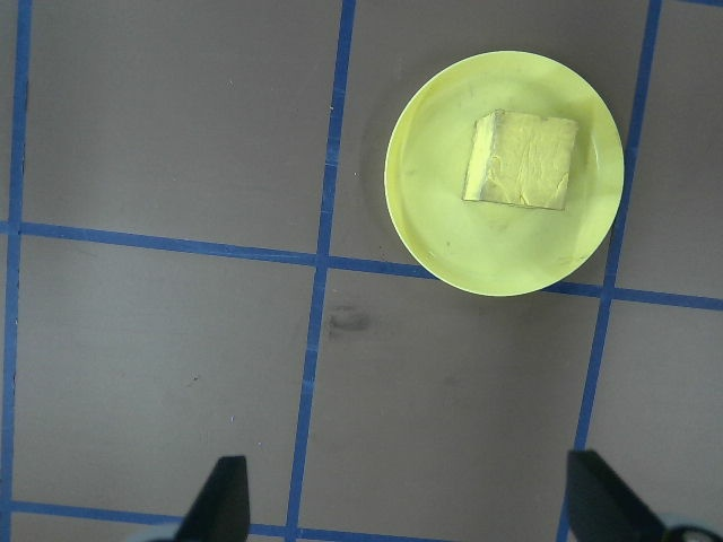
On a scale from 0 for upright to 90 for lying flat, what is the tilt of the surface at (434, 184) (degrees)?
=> 89
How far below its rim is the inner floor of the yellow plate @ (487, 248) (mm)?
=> 14
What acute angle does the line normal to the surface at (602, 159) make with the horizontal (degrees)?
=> 61
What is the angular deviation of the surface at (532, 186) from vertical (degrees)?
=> 89
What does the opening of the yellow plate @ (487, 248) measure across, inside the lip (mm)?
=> 175
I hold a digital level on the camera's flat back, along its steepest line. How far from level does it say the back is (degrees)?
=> 8
